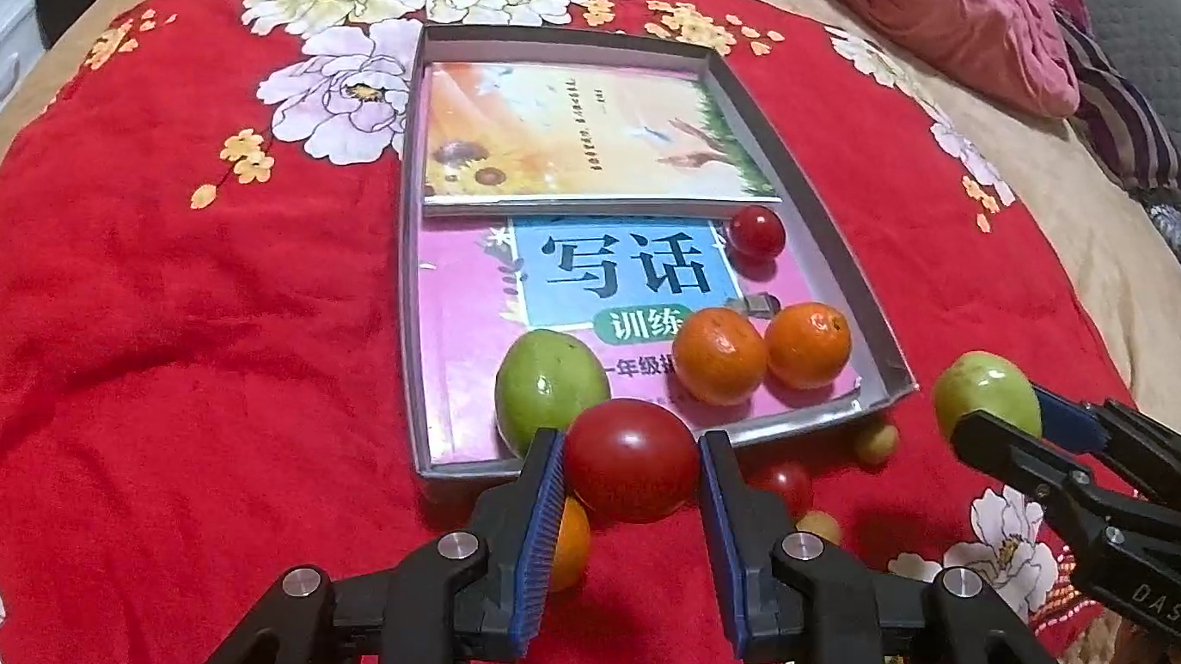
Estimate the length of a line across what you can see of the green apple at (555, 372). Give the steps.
Real span ≈ 4.2 cm
Opposite edges: (496, 415), (590, 349)
Apparent span = √((590 - 496)² + (415 - 349)²) = 115 px
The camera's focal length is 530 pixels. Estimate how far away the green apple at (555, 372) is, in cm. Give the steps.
Depth = focal length · real span / apparent span = 530 · 4.2 / 115 = 19.4 cm
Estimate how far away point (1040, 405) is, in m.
0.166
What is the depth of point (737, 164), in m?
0.327
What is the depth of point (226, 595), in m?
0.129
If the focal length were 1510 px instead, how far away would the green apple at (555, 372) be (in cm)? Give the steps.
Depth = focal length · real span / apparent span = 1510 · 4.2 / 115 = 55.1 cm
